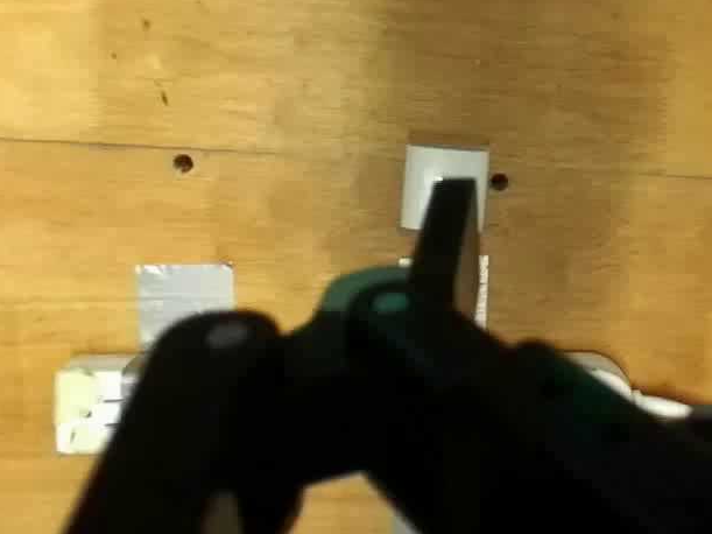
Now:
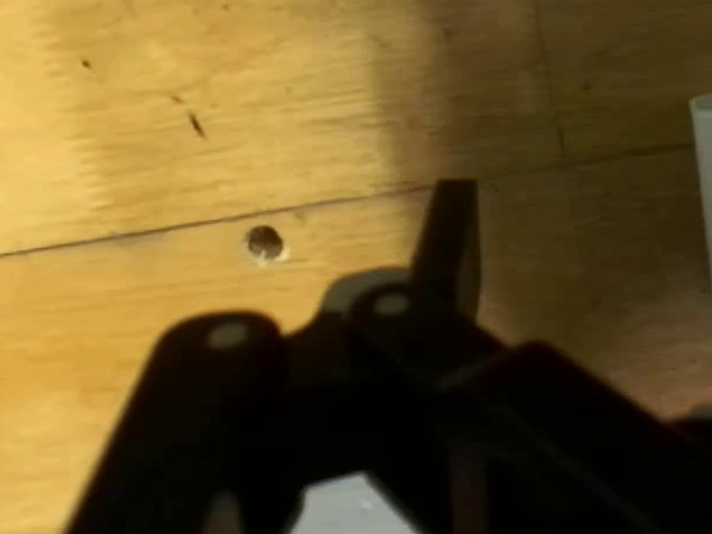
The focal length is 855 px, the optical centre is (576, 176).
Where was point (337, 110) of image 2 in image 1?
[239, 107]
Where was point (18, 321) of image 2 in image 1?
[24, 177]
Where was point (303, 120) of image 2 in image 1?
[221, 109]
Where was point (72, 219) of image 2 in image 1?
[77, 130]
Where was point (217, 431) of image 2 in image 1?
on the gripper
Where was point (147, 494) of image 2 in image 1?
on the gripper
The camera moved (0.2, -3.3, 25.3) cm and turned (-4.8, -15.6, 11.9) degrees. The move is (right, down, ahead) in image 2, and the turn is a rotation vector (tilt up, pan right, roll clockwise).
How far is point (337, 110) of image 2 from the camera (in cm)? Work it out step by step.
In image 1: (239, 107)
Lens distortion: small
With the camera's turn undone = (239, 107) rotated by (4.8, 15.6, -11.9) degrees = (471, 85)
Parallax in x = 471 - 337 = 134 px
Pixels from centre = 471 - 576 = -105 px
Depth = (focal length * move right - pixels from centre * move ahead) / parallax = (855 * 0.2 - (-105) * 25.3) / 134 = (171 - (-2656.5)) / 134 = 2827.5 / 134 = 21.1 cm
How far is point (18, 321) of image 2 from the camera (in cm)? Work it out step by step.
In image 1: (24, 177)
Lens distortion: small
With the camera's turn undone = (24, 177) rotated by (4.8, 15.6, -11.9) degrees = (313, 187)
Parallax in x = 313 - 18 = 295 px
Pixels from centre = 313 - 576 = -263 px
Depth = (focal length * move right - pixels from centre * move ahead) / parallax = (855 * 0.2 - (-263) * 25.3) / 295 = (171 - (-6653.9)) / 295 = 6824.9 / 295 = 23.1 cm
